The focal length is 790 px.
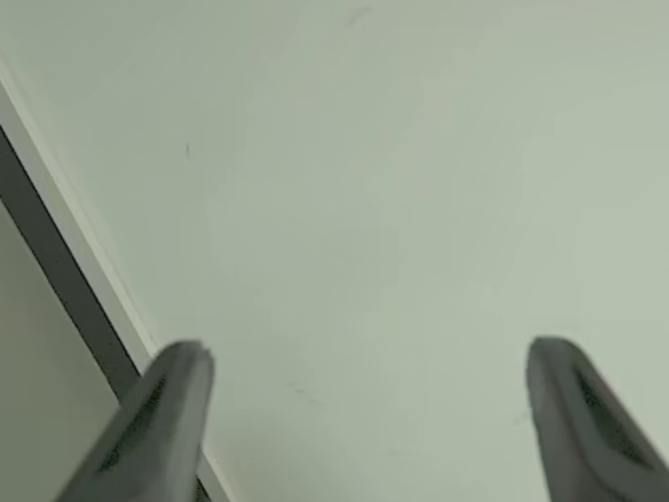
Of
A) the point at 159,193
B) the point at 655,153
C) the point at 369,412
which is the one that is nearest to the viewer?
the point at 655,153

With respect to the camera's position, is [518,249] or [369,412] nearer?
[518,249]

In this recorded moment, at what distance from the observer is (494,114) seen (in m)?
0.64

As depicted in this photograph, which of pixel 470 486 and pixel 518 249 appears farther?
pixel 470 486

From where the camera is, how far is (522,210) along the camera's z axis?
68.0 cm

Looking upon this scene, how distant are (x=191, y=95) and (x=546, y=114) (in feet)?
0.96

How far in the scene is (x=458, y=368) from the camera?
0.78 meters

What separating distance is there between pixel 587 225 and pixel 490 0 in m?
0.21

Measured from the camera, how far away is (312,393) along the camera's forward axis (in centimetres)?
82.9

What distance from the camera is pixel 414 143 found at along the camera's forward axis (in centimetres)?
66.2

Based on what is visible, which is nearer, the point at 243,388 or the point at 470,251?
the point at 470,251

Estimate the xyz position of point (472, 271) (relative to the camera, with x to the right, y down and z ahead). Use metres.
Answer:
(0.129, 0.020, 0.721)

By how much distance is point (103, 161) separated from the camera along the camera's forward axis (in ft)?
2.35

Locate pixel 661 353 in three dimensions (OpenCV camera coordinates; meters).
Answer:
(0.316, 0.099, 0.737)

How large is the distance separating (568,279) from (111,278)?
0.44 m

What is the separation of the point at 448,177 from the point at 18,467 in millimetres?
468

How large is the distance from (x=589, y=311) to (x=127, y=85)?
1.512 feet

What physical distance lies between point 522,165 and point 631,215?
0.348 ft

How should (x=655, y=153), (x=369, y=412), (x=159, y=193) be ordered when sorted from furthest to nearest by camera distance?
(x=369, y=412) → (x=159, y=193) → (x=655, y=153)

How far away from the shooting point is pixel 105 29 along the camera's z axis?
0.65m

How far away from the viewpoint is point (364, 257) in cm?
72.8

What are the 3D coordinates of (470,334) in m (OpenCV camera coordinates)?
(0.135, 0.082, 0.757)

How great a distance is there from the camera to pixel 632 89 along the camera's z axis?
611 mm
